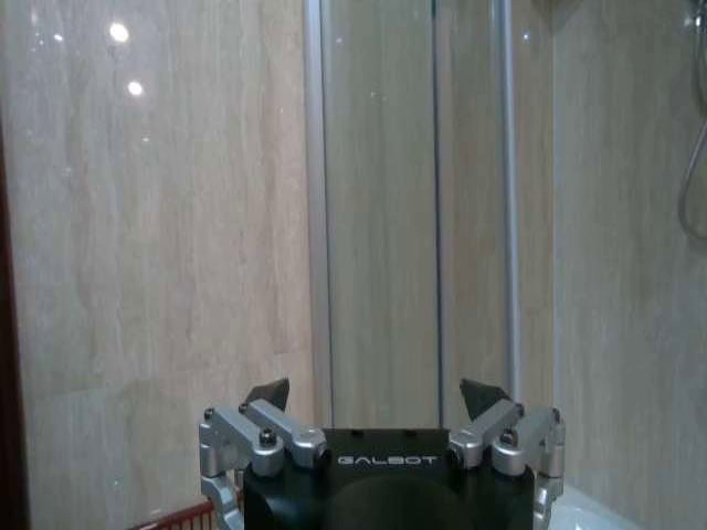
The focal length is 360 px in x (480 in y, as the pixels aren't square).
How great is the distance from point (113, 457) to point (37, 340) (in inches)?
7.61

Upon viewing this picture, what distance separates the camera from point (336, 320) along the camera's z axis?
0.761 m

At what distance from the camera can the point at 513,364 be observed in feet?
1.331

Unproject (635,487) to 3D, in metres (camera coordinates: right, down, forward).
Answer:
(0.729, 0.432, 0.950)

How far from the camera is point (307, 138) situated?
30.07 inches

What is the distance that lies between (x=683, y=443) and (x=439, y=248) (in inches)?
33.61

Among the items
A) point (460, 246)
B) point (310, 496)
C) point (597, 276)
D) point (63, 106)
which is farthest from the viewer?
point (597, 276)

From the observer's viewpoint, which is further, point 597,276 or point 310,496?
point 597,276

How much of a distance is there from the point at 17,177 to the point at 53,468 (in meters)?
0.362

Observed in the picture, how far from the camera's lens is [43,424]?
593 millimetres

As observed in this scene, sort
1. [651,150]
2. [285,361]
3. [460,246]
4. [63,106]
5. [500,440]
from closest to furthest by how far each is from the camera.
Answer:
[500,440]
[460,246]
[63,106]
[285,361]
[651,150]

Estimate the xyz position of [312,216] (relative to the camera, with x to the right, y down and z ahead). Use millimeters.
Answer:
(-99, -84, 767)

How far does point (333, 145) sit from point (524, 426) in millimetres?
669

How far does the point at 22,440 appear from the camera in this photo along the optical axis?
0.567 meters

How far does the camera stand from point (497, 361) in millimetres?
413

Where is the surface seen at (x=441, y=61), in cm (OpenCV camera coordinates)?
(10.1, -19.1, 44.3)

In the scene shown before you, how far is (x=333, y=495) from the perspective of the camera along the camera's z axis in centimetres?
11.6

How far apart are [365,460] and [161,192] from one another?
66.0 centimetres

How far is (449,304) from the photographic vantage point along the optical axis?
0.453 metres

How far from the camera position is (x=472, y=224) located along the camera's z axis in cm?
43.0

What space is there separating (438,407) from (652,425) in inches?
31.42

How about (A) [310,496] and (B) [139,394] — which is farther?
(B) [139,394]

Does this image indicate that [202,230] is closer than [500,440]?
No
